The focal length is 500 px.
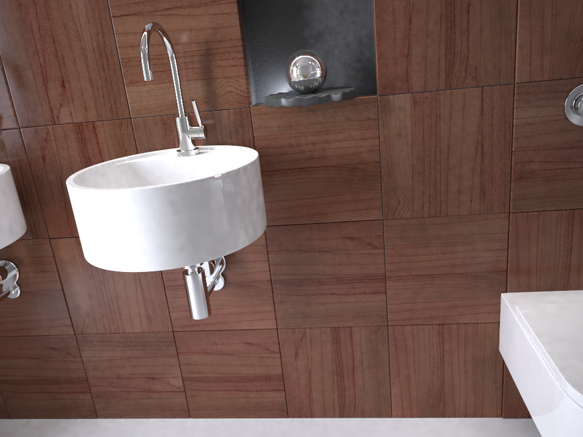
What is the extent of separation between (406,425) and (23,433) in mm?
1213

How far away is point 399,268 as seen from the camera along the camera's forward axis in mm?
1361

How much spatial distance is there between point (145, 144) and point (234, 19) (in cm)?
39

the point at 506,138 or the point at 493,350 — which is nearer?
the point at 506,138

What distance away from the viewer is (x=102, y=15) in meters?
1.23

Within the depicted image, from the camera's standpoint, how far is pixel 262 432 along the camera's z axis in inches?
59.8

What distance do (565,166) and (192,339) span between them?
3.65ft

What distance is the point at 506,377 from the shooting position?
143 cm

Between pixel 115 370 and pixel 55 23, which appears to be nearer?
pixel 55 23

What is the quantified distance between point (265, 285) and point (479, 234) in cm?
59

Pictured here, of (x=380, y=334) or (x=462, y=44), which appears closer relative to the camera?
(x=462, y=44)

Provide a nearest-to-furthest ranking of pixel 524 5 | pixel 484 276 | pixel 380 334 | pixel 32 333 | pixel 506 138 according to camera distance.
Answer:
pixel 524 5, pixel 506 138, pixel 484 276, pixel 380 334, pixel 32 333

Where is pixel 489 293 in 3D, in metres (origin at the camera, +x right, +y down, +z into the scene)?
(0.53, 0.20, 1.36)

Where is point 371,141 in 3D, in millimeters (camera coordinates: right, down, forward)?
(199, -191, 1259)

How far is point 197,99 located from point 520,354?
1.00 meters

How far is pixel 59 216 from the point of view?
4.68 ft

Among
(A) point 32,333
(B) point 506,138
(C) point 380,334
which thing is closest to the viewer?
(B) point 506,138

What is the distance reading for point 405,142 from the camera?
1.25 m

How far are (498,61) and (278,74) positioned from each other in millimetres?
544

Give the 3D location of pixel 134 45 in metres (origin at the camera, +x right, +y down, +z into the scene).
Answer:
(-0.39, -0.43, 1.25)

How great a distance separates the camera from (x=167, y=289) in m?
1.46

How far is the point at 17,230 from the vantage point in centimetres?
126

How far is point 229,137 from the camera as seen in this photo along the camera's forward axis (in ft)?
4.25
